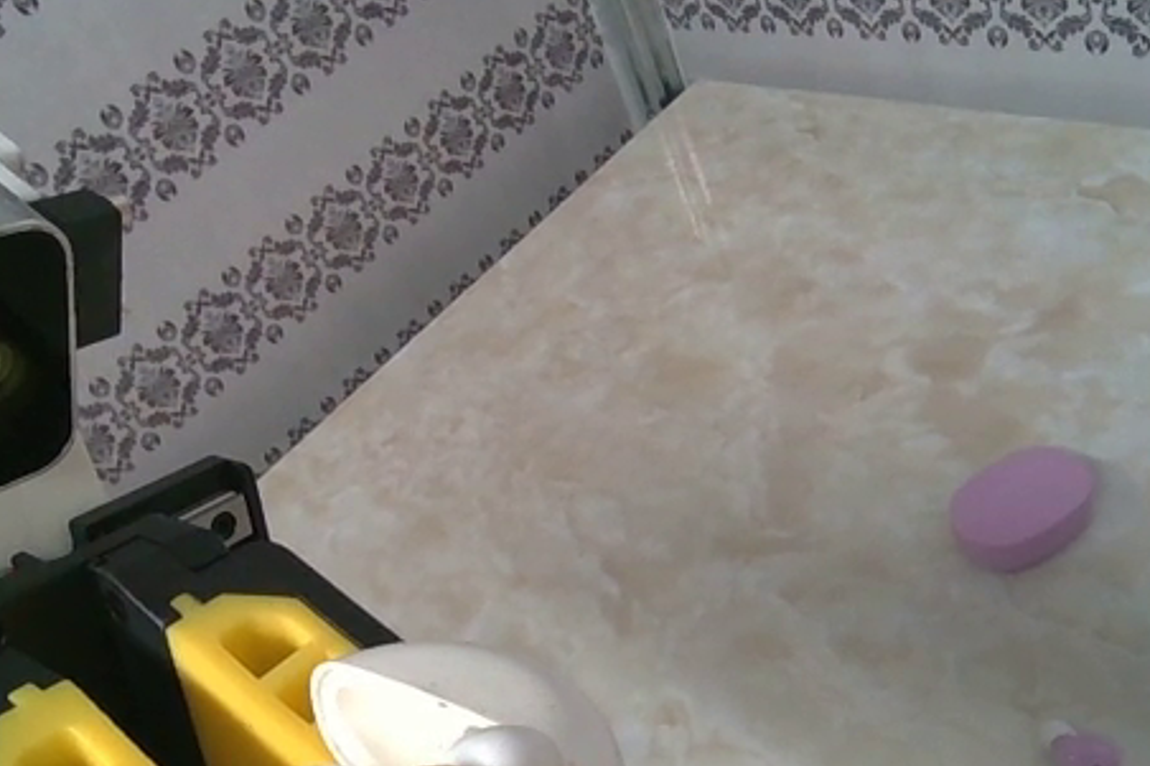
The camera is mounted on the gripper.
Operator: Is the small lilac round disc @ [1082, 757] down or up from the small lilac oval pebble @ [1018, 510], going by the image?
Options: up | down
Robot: down
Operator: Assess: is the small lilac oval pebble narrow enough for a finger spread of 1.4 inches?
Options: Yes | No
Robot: No
